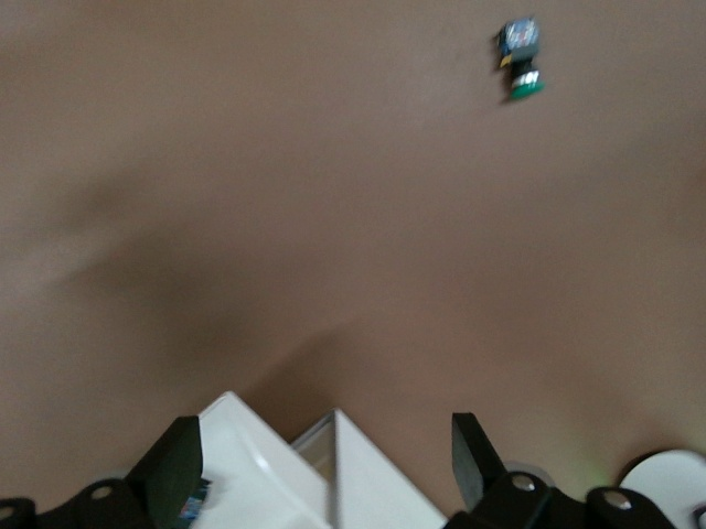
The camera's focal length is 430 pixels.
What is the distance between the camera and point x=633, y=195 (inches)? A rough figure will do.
21 inches
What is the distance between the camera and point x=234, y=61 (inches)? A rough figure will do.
19 inches
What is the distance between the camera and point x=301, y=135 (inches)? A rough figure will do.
20 inches
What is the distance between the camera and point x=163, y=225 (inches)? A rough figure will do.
21 inches
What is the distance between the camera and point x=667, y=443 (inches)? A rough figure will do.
25 inches
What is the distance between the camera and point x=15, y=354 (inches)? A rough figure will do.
22 inches
